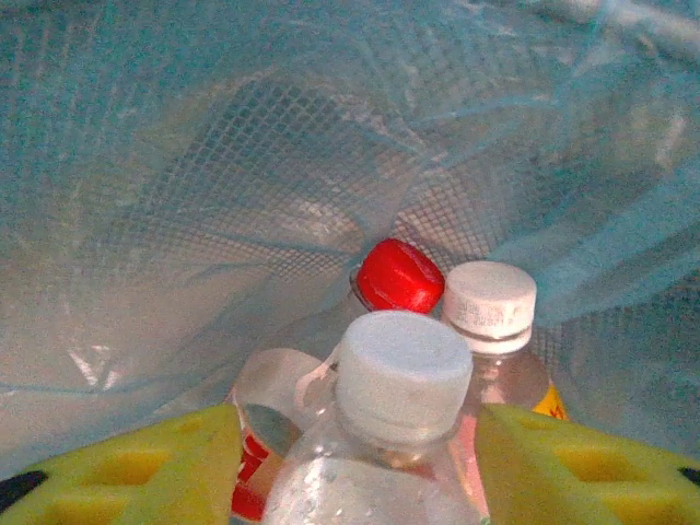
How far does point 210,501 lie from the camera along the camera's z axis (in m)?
0.075

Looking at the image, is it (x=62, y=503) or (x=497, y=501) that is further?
(x=497, y=501)

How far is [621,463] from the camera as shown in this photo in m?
0.068

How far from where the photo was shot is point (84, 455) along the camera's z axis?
2.68 inches

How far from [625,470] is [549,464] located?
0.013m

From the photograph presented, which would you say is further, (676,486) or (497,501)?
(497,501)

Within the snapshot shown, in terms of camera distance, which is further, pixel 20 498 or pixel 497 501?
pixel 497 501

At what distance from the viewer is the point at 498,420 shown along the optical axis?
81 mm

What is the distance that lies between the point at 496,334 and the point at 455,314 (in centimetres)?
1.4

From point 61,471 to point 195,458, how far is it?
19 mm

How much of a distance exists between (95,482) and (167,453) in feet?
0.035

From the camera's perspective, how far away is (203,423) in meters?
0.080

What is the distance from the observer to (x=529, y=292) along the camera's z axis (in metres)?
0.137

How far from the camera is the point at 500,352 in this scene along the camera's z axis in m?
0.139

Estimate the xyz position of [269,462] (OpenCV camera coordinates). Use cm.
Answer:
(-3.1, 7.3, 16.0)

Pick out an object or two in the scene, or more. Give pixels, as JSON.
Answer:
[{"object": "white-capped bottle", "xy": [404, 366]}]

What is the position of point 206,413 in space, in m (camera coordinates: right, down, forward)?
(-0.029, 0.029, 0.084)

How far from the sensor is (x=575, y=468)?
0.233 ft
